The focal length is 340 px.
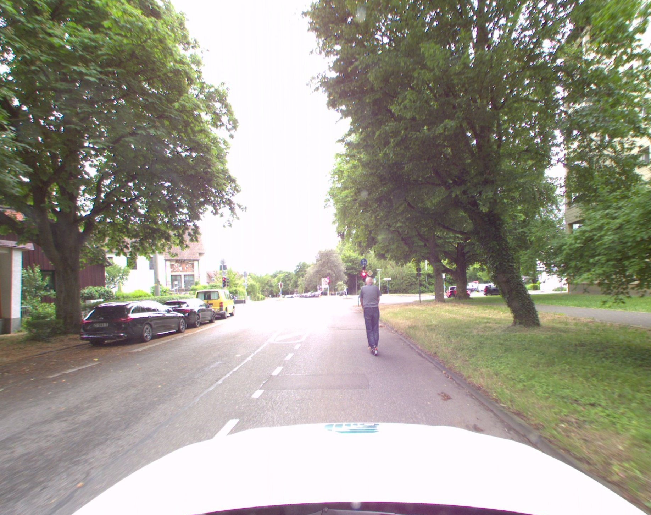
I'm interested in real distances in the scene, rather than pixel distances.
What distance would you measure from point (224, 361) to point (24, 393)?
3.30m

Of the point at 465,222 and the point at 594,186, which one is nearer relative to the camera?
the point at 594,186

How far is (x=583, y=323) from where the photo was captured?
949 centimetres

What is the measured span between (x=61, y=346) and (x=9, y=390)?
6189 millimetres

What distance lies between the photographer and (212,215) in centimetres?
1274

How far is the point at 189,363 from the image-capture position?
7617mm

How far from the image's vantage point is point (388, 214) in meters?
12.2

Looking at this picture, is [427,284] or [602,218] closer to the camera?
[602,218]

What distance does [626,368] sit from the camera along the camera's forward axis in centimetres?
468

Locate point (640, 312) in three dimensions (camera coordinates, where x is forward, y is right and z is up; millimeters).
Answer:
(11075, 10914, -1879)

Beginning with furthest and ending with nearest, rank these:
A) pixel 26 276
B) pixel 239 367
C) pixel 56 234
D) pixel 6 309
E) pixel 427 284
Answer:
pixel 427 284 > pixel 26 276 > pixel 6 309 > pixel 56 234 > pixel 239 367

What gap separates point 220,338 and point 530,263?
9.92 meters

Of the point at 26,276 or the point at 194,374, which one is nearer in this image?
the point at 194,374

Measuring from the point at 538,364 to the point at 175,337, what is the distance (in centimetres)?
1194

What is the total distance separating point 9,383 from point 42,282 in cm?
1558

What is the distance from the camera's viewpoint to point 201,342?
37.2 feet

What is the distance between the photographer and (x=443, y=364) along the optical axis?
6415 mm

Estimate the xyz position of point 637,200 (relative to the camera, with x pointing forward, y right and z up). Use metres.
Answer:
(4.04, 3.81, 0.68)

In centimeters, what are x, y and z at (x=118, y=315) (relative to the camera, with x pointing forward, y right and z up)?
(1145, -665, -190)

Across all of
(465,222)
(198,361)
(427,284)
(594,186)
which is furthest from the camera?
(427,284)

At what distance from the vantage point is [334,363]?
7.15 metres

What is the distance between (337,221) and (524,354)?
16.6 metres

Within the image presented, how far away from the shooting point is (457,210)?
370 inches
